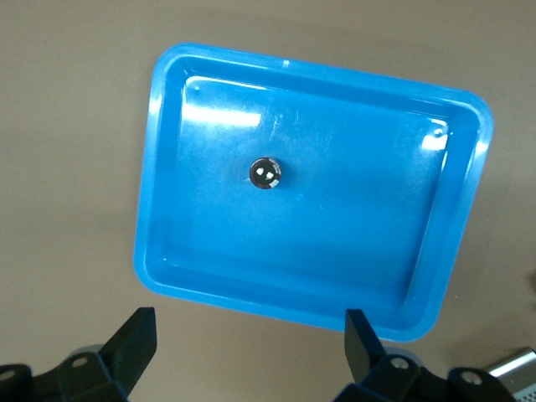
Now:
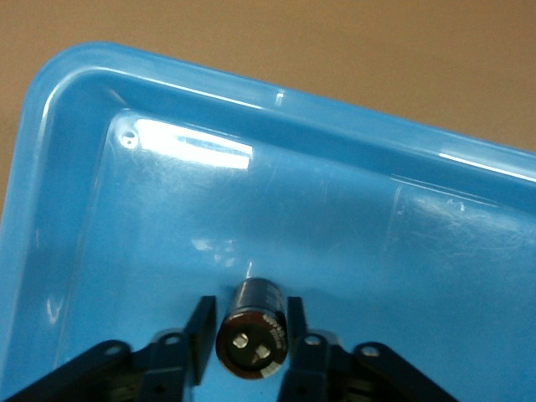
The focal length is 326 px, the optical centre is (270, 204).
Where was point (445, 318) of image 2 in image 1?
[368, 171]
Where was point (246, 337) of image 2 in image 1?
[263, 172]
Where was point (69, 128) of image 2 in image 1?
[170, 86]
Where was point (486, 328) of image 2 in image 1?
[390, 175]
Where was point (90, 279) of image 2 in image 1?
[182, 166]
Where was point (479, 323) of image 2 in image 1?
[386, 172]
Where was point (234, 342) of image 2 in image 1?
[257, 171]
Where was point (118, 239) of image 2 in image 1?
[195, 144]
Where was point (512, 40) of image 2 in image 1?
[391, 17]
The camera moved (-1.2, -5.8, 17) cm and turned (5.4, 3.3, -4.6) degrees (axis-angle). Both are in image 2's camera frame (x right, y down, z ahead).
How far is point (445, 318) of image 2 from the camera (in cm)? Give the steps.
Same point in image 1: (368, 171)
Lens distortion: small
Without the rotation = (368, 171) rotated by (-5.4, -3.3, 4.6) degrees = (349, 209)
Disparity in y = 209 - 318 = -109 px
Pixels from centre = 209 - 204 = 5 px
Depth = (focal length * move down - pixels from centre * move ahead) / disparity = (326 * (-5.8) - 5 * 17) / (-109) = (-1890.8 - 85) / (-109) = -1975.8 / (-109) = 18.1 cm
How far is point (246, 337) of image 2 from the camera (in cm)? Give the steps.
Same point in image 1: (263, 172)
Lens distortion: small
Without the rotation = (263, 172) rotated by (-5.4, -3.3, 4.6) degrees = (246, 202)
Disparity in y = 202 - 337 = -135 px
Pixels from centre = 202 - 204 = -2 px
Depth = (focal length * move down - pixels from centre * move ahead) / disparity = (326 * (-5.8) - (-2) * 17) / (-135) = (-1890.8 - (-34)) / (-135) = -1856.8 / (-135) = 13.8 cm
